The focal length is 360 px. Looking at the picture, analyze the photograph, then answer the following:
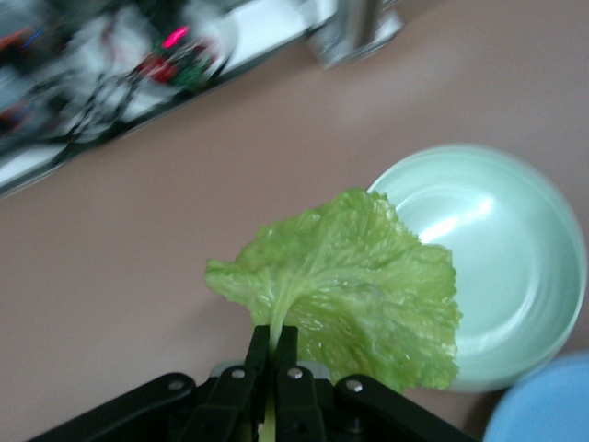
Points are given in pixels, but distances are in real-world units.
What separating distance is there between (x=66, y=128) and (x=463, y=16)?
421mm

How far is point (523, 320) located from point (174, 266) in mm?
308

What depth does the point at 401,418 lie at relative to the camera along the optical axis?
0.317 ft

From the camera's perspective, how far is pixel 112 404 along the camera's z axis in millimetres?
103

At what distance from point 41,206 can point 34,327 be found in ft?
0.38

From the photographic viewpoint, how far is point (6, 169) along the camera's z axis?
355 millimetres

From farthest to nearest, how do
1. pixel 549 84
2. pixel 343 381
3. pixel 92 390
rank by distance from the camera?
pixel 549 84
pixel 92 390
pixel 343 381

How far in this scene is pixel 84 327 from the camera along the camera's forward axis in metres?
0.33

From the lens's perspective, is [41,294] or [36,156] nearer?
[41,294]

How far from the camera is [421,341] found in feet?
0.57

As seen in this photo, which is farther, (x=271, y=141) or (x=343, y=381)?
(x=271, y=141)

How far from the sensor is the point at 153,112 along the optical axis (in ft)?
1.20

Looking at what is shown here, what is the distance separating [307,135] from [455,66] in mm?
165

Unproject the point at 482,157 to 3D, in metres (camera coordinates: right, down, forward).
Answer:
(0.165, -0.061, 0.316)

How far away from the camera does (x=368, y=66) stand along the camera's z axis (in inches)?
14.25

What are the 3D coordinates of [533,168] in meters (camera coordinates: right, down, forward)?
(0.221, -0.052, 0.331)

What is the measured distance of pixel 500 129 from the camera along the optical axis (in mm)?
341

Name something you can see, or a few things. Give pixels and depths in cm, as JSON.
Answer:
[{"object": "green plate", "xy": [515, 276], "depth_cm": 30.2}, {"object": "floppy lettuce", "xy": [354, 276], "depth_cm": 17.1}]
